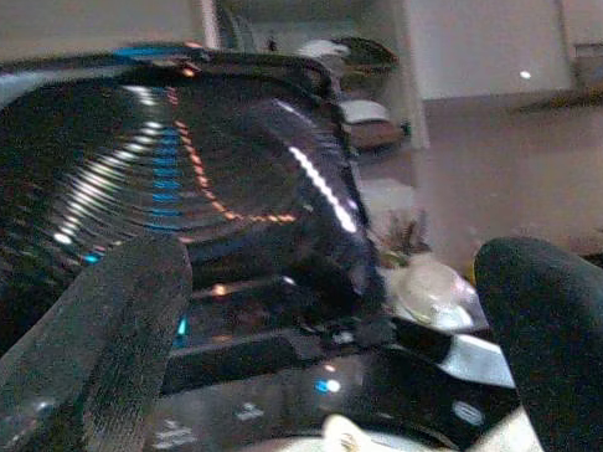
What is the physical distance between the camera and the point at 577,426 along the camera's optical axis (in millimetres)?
73

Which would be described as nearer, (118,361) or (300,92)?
(118,361)

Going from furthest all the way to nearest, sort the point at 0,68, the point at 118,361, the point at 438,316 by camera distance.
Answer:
1. the point at 438,316
2. the point at 0,68
3. the point at 118,361

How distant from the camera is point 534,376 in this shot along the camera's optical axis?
3.32 inches

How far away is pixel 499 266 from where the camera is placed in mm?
95

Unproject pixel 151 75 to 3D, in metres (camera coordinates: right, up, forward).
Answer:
(-0.159, 0.160, 0.527)

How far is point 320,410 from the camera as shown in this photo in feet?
1.774

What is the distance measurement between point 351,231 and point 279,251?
3.13 inches

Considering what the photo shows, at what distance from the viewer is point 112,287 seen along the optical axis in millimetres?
74

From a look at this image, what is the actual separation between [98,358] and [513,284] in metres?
0.069

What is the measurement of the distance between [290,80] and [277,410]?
0.367 metres

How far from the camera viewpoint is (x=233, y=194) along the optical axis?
0.527 meters

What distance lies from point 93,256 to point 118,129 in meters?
0.130

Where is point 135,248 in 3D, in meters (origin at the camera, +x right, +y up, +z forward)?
(-0.029, -0.004, 0.087)

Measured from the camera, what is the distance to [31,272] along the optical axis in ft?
1.530

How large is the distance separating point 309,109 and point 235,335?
0.266 meters

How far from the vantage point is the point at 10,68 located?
48.3cm

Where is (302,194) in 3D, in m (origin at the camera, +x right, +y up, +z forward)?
(0.001, 0.034, 0.539)

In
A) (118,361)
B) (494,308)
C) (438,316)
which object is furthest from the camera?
(438,316)

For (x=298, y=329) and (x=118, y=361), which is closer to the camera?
(x=118, y=361)

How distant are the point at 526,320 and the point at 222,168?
46.6 cm

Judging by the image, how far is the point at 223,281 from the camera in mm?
519

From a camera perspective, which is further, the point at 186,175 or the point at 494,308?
the point at 186,175
